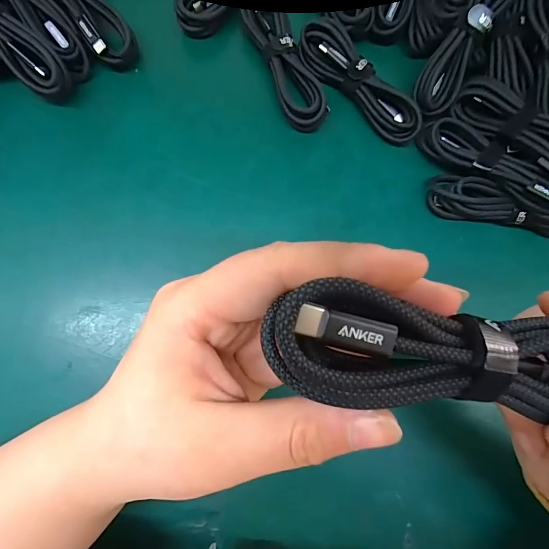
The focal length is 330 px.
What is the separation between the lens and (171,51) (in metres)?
0.276

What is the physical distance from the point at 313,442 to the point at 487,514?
210mm

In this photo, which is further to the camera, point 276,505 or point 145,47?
point 145,47

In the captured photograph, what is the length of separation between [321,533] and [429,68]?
32.8cm

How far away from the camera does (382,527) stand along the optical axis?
21.8cm

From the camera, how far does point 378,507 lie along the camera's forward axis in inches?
8.70

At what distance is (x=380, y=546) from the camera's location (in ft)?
0.707

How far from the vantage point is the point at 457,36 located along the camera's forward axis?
0.752 ft

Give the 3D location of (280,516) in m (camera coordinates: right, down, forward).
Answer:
(0.004, 0.160, 0.220)

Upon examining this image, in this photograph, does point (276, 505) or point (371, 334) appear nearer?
point (371, 334)

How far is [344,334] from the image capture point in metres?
0.079

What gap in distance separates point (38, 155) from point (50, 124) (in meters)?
0.025

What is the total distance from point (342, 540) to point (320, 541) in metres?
0.015

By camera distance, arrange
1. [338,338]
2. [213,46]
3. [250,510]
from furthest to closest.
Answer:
[213,46]
[250,510]
[338,338]

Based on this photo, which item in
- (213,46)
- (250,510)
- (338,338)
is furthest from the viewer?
(213,46)

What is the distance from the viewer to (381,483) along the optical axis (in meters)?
0.224

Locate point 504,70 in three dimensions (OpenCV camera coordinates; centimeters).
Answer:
(16.7, -14.8, 24.3)

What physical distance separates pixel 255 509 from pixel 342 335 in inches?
7.91

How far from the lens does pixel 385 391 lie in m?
0.086

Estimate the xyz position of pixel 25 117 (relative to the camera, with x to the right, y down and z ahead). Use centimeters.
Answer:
(-18.8, -11.8, 25.2)

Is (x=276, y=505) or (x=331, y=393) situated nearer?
(x=331, y=393)

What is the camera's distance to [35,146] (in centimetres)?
25.4

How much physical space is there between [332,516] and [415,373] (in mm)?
187
